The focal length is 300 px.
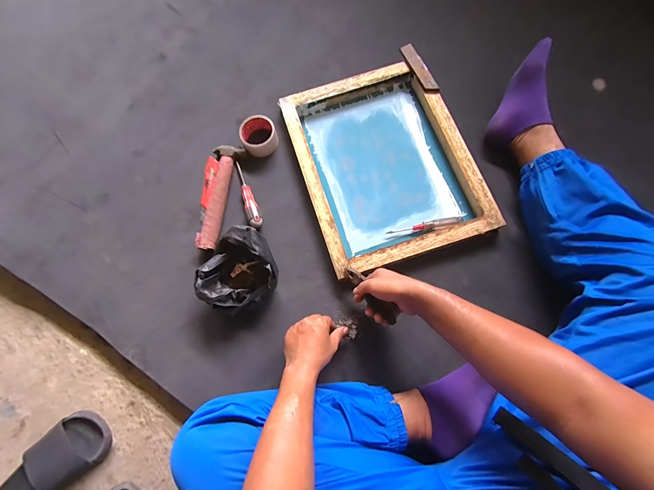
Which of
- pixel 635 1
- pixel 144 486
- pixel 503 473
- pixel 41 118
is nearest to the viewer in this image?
pixel 503 473

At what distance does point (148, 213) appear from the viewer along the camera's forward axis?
71.5cm

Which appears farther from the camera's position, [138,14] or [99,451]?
[138,14]

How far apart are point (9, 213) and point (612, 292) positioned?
46.64 inches

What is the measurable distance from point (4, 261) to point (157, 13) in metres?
0.750

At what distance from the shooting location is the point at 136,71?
0.799 m

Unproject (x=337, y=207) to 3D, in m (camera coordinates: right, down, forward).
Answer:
(0.025, -0.088, 0.696)

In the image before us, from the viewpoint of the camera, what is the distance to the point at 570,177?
1.811 feet

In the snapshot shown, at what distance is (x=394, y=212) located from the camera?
675mm

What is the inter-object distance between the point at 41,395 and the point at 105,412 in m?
0.154

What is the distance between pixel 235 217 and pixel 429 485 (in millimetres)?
609

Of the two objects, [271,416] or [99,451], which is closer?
[271,416]

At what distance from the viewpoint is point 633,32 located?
1.075m

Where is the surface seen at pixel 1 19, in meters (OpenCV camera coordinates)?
(-0.916, -0.635, 0.840)

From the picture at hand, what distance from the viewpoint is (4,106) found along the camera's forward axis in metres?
0.778

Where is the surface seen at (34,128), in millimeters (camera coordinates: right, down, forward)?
(-751, -301, 767)

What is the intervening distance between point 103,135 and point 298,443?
0.844m

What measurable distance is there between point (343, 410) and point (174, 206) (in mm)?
582

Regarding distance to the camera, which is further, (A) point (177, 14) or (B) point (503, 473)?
(A) point (177, 14)

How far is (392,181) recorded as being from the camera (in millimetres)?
697

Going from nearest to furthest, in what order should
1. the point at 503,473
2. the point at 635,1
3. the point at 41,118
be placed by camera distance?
the point at 503,473 < the point at 41,118 < the point at 635,1

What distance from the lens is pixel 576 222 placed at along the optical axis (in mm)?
528

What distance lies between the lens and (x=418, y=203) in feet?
2.246
